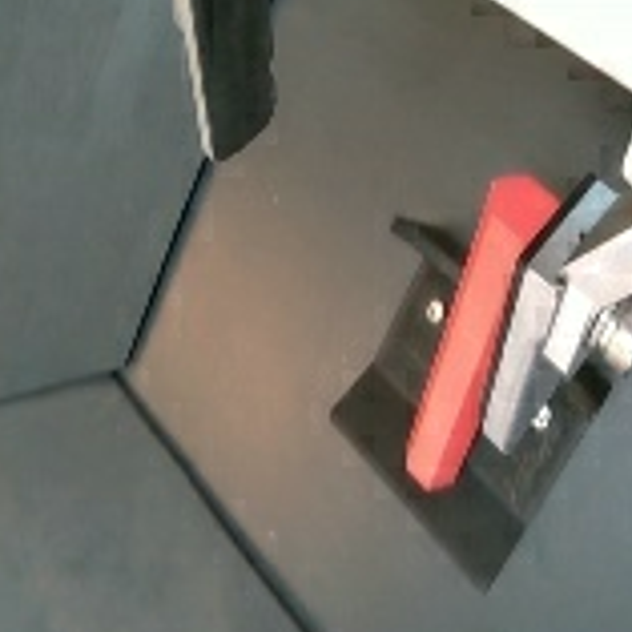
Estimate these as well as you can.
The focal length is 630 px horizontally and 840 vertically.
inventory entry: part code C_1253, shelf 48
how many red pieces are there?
just one
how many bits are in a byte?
eight bits
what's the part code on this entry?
the part code is C_1253.
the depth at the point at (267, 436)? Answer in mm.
approximately 449 mm
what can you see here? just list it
a long red block, a dark holder, metal parts, grey panels
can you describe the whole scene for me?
a long red piece with angled ends sits over a dark bracket or holder on a grey surface, right beside some silvery metal parts. the grey surface meets other dark panels at a corner on the left. a dark piece with a pale edge pokes in from the top, and there's a bright white area in the top right.
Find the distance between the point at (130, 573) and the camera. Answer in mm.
approximately 446 mm
